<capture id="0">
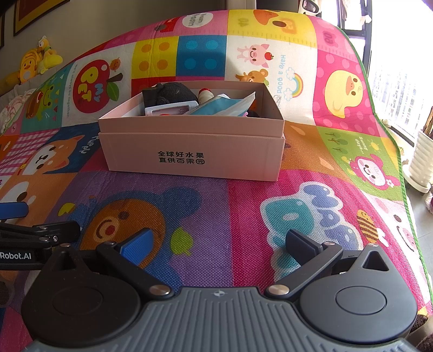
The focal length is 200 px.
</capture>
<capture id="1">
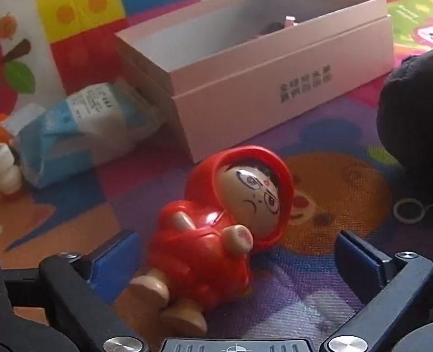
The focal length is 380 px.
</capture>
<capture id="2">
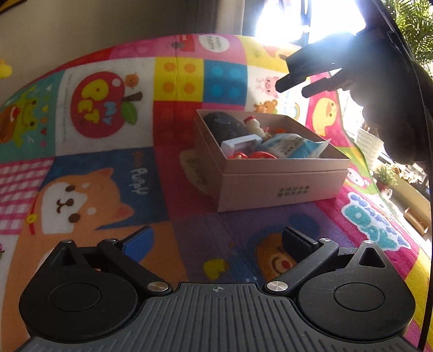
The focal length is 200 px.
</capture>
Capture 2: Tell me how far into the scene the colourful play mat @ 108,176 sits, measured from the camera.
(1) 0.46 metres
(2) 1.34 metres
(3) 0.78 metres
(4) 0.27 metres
4
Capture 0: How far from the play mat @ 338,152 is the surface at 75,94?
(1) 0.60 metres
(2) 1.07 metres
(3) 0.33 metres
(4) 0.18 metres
1
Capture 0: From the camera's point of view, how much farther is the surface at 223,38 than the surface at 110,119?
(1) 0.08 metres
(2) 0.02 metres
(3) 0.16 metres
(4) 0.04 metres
3
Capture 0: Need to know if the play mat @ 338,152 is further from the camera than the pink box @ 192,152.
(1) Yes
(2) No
1
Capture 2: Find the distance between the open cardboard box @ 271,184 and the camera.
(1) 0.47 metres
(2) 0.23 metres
2
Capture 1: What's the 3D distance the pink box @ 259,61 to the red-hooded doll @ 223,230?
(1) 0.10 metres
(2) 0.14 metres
2
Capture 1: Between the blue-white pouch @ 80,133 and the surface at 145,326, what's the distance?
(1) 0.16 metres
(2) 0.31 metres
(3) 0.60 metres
1
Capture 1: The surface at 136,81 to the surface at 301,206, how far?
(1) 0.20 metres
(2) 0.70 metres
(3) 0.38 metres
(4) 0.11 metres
1
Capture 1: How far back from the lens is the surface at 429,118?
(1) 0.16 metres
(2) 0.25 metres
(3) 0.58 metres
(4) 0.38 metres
1
